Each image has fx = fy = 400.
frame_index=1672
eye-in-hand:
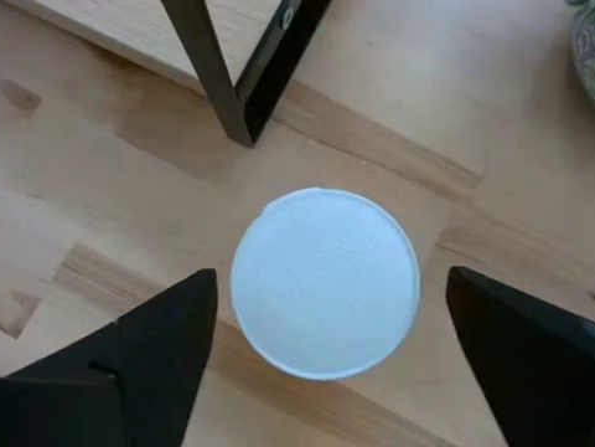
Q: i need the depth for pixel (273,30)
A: The camera is separated from pixel (273,30) by 0.126 m.
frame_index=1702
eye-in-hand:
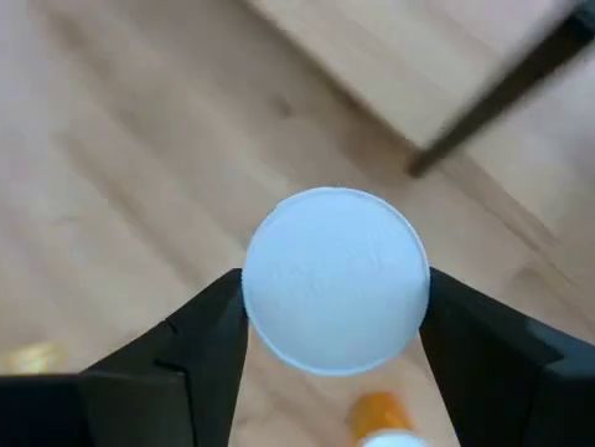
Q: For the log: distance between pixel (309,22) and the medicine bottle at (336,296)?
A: The straight-line distance between pixel (309,22) and the medicine bottle at (336,296) is 0.182 m.
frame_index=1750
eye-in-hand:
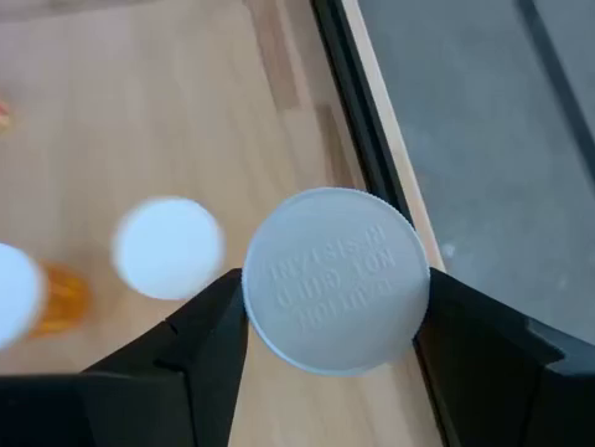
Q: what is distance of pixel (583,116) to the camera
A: From the viewpoint of this photo, pixel (583,116) is 1.376 m away.
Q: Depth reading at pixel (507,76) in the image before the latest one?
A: The range from the camera to pixel (507,76) in the image before the latest one is 0.111 m.
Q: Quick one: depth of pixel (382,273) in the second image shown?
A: The z-distance from the camera to pixel (382,273) in the second image shown is 0.091 m.
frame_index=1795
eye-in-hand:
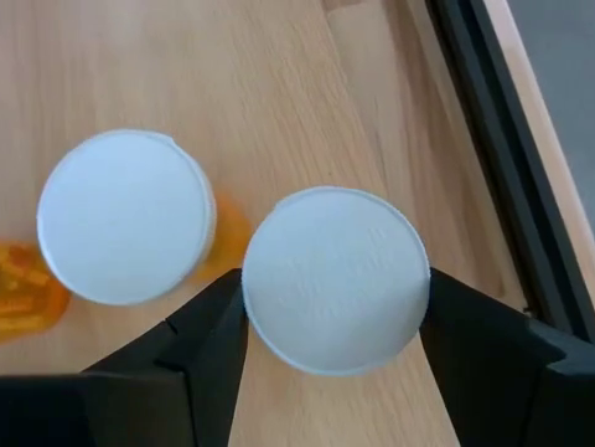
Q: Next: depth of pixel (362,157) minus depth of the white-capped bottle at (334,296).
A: The depth of pixel (362,157) exceeds that of the white-capped bottle at (334,296) by 0.073 m.
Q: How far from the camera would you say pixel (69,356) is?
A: The camera's distance to pixel (69,356) comes out to 0.167 m.
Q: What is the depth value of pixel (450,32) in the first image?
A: Measured from the camera, pixel (450,32) in the first image is 0.173 m away.
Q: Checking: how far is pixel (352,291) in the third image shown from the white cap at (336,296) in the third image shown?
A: The straight-line distance between pixel (352,291) in the third image shown and the white cap at (336,296) in the third image shown is 0.004 m.
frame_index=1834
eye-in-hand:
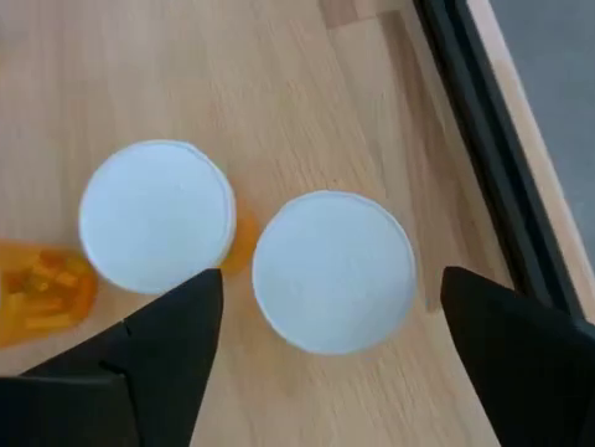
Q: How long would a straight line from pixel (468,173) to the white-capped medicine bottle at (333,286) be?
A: In the real scene, pixel (468,173) and the white-capped medicine bottle at (333,286) are separated by 0.148 m, point to point.
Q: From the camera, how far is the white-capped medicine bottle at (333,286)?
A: The z-distance from the camera to the white-capped medicine bottle at (333,286) is 0.110 m.
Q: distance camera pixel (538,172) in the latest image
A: Relative to the camera, pixel (538,172) in the latest image sits at a depth of 0.207 m.
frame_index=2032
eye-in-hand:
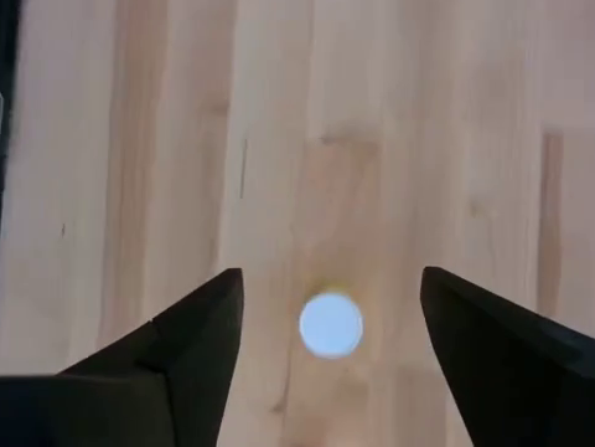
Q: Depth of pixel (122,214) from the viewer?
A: The z-distance from the camera to pixel (122,214) is 0.241 m.
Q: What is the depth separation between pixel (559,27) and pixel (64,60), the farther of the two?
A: Compared with pixel (559,27), pixel (64,60) is farther from the lens by 0.033 m.
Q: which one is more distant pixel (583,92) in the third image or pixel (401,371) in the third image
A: Of pixel (583,92) in the third image and pixel (401,371) in the third image, the one sitting further away is pixel (583,92) in the third image.
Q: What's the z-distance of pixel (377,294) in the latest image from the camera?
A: From the lens, pixel (377,294) in the latest image is about 0.222 m away.
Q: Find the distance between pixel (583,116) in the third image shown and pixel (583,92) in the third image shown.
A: From pixel (583,116) in the third image shown to pixel (583,92) in the third image shown it is 0.101 m.
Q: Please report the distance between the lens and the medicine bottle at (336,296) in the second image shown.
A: The distance from the camera to the medicine bottle at (336,296) in the second image shown is 0.091 m.
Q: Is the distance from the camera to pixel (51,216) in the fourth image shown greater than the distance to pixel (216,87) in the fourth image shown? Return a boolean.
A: False
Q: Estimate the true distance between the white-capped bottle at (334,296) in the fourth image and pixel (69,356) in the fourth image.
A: The segment joining the white-capped bottle at (334,296) in the fourth image and pixel (69,356) in the fourth image has a length of 0.133 m.
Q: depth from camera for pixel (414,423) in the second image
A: Pixel (414,423) in the second image lies at roughly 0.244 m from the camera.
